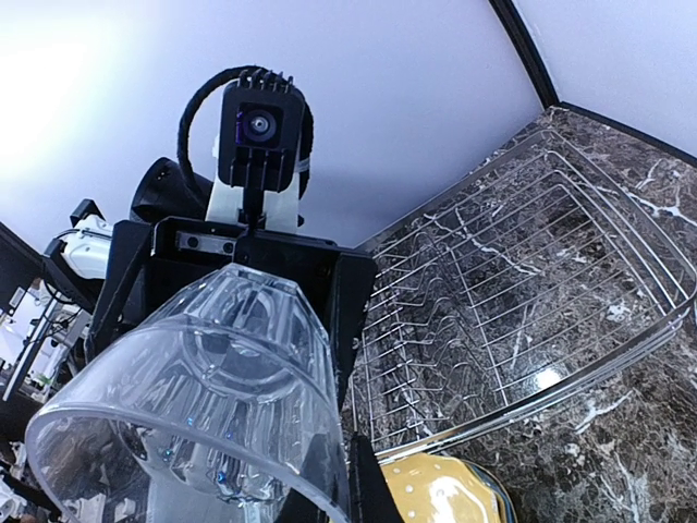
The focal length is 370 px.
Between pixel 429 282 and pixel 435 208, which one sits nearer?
pixel 429 282

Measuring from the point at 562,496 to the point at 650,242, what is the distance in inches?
12.09

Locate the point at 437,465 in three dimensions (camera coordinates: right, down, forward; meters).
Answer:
(0.094, 0.193, 0.310)

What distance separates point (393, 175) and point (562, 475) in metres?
0.568

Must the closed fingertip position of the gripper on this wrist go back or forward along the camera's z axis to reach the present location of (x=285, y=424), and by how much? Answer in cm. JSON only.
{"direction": "back", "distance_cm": 2.5}

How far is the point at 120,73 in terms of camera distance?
19.28 inches

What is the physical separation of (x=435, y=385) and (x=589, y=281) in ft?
0.763

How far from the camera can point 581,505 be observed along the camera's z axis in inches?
9.67

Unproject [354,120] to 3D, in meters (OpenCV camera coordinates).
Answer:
(0.028, -0.247, 0.621)

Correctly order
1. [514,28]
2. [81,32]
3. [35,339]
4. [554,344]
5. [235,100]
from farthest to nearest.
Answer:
[35,339]
[514,28]
[81,32]
[554,344]
[235,100]

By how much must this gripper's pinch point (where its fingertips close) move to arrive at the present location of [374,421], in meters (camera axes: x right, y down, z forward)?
(0.048, 0.161, 0.376)

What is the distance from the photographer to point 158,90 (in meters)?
0.524

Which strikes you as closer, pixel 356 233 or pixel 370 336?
pixel 370 336

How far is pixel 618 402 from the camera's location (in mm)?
281

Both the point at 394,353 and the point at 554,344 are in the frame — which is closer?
the point at 554,344

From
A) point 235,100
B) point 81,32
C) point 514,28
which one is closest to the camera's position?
point 235,100

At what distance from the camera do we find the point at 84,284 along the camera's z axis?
0.388m

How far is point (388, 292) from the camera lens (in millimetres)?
609

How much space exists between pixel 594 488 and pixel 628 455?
0.147 feet

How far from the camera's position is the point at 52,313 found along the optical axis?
0.736 meters

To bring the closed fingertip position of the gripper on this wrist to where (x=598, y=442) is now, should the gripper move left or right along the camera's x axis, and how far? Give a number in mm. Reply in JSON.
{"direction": "right", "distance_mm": 252}

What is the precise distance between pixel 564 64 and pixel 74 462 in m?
0.777

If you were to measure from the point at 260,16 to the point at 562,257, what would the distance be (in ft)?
1.862

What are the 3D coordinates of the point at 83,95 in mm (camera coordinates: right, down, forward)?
(-435, -284, 490)

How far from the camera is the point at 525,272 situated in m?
0.453

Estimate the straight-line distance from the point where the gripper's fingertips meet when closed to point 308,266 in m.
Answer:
0.107

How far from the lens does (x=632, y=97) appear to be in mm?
414
